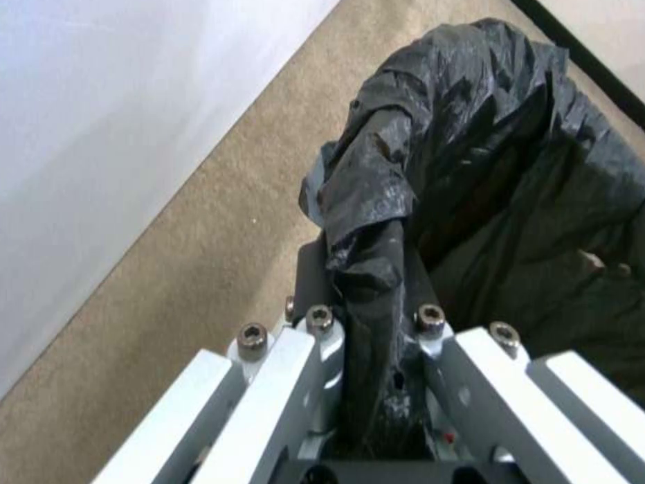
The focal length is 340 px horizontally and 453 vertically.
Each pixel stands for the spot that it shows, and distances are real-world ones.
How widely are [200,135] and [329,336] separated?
375 mm

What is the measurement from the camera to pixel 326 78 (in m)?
0.650

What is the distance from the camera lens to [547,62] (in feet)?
0.508

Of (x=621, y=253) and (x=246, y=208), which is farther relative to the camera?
(x=246, y=208)

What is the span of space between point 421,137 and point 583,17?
4.853 ft

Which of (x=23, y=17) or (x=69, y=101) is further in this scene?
(x=69, y=101)

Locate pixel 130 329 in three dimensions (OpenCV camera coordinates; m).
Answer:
(-0.207, 0.071, 0.363)

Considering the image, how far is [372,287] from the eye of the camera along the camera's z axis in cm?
9.8

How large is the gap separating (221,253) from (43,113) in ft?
0.823

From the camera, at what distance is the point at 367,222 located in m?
0.102

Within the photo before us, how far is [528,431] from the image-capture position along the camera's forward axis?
0.199ft

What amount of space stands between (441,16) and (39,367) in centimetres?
104.3

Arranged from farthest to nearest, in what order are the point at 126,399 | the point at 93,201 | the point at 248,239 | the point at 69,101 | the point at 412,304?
the point at 248,239 → the point at 126,399 → the point at 93,201 → the point at 69,101 → the point at 412,304

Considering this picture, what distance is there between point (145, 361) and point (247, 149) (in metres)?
0.265

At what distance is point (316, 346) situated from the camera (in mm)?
88

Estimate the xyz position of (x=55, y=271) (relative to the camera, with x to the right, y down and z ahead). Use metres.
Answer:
(-0.225, 0.019, 0.282)

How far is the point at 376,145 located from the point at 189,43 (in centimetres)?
25.3

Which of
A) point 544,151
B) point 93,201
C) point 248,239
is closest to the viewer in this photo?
point 544,151

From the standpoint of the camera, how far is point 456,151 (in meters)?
0.155

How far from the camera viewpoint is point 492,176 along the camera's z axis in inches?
6.91

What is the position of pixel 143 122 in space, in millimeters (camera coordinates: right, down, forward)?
(-156, -78, 293)

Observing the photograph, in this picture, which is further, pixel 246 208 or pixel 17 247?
pixel 246 208

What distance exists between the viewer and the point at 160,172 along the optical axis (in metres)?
0.369
